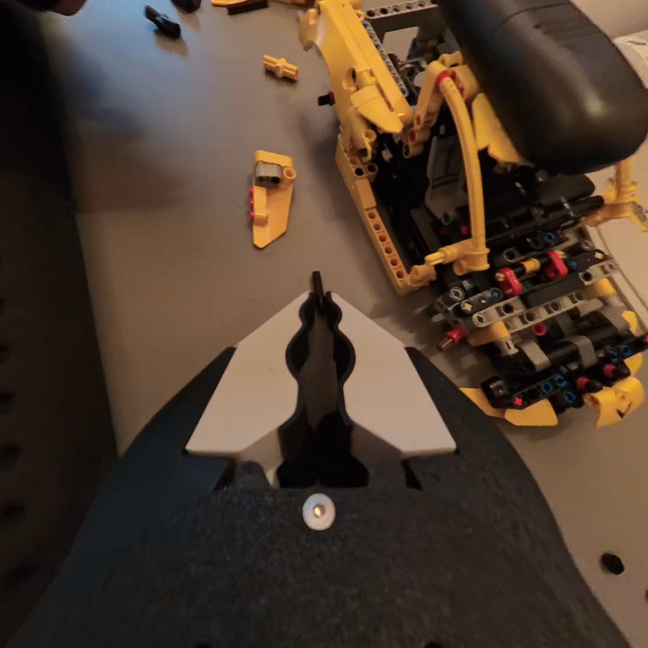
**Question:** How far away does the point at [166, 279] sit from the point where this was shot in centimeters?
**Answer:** around 15.0cm

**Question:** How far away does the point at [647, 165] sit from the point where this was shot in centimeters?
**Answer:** around 18.1cm

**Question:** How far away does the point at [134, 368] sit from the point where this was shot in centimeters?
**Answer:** around 13.8cm

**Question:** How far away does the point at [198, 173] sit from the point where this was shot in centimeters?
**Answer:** around 16.8cm

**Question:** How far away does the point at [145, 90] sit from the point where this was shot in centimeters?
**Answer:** around 18.1cm

